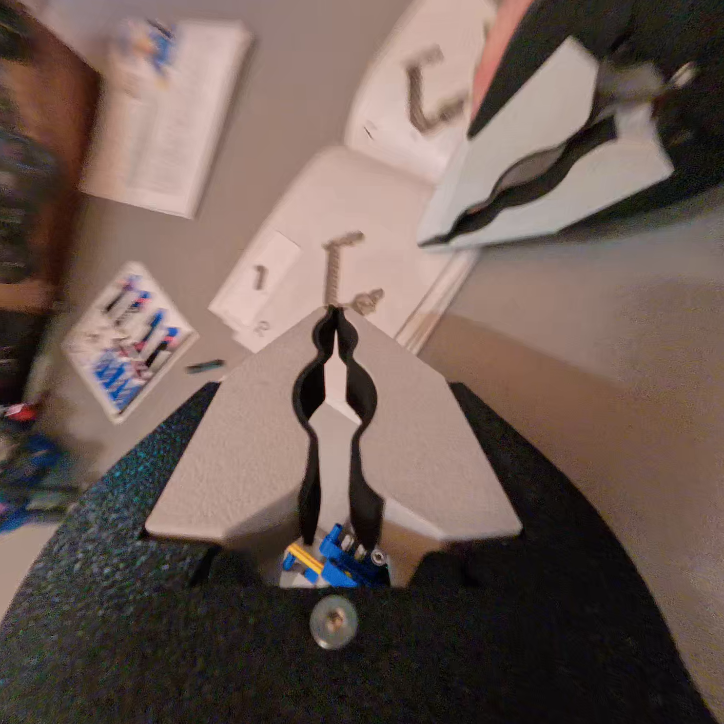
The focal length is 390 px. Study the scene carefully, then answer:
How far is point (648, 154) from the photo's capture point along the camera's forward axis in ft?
0.465

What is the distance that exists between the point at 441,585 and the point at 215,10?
0.377 meters

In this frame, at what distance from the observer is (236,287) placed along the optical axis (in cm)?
24.6

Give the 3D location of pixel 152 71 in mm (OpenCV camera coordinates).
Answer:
(-151, -209, 267)

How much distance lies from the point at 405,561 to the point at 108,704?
0.048 metres

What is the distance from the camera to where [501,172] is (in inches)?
6.22

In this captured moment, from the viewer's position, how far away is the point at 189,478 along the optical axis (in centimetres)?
7.2

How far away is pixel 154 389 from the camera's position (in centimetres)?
25.5

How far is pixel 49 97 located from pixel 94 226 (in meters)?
0.085

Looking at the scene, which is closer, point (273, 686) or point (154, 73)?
point (273, 686)

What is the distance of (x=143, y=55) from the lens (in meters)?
0.269

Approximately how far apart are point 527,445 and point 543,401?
12.8 centimetres

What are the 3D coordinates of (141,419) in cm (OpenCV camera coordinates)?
(-14.9, 3.8, 25.6)

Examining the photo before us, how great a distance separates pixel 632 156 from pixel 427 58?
14.6 centimetres

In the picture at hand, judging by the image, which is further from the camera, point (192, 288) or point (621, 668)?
point (192, 288)

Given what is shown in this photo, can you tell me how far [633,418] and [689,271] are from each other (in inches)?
2.82

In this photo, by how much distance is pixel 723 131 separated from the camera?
0.419 feet

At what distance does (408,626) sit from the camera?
51mm

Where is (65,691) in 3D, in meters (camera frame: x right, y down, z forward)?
(-0.034, 0.037, 0.043)

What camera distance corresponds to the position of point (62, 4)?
12.34 inches
